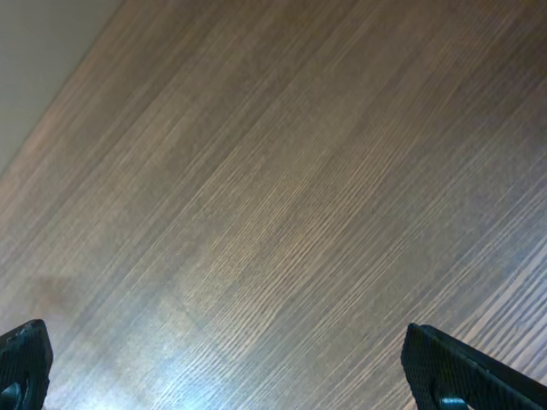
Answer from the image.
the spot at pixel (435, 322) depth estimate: 12.1 in
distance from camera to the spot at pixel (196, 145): 15.3 in
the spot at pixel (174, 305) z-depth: 14.2 in
